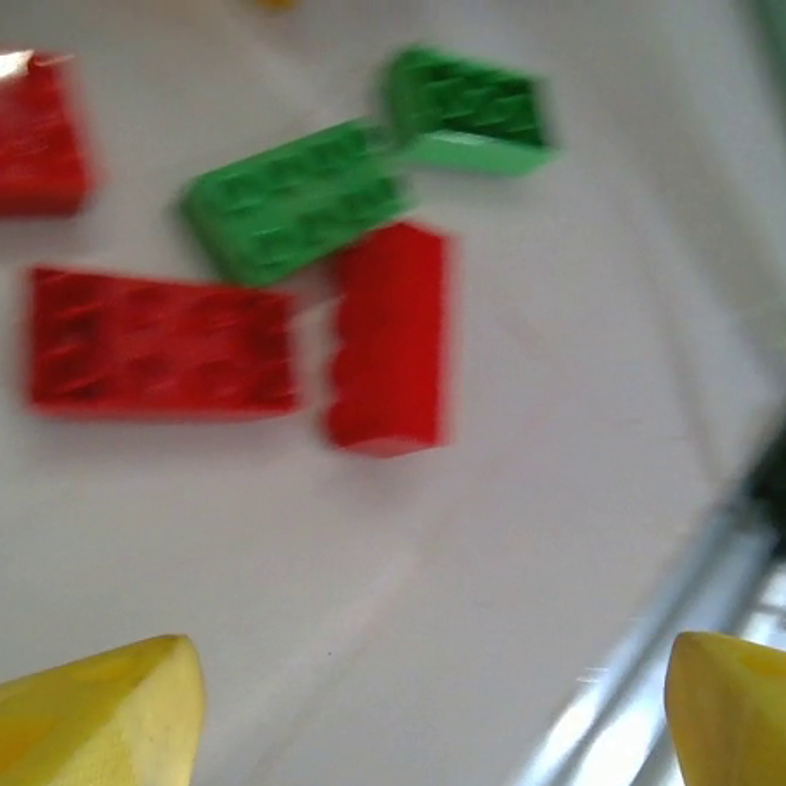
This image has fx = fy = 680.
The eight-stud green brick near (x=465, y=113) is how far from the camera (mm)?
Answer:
The camera is 231 millimeters from the eight-stud green brick near (x=465, y=113).
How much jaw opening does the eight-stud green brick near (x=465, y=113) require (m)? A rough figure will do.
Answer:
Something like 0.04 meters.
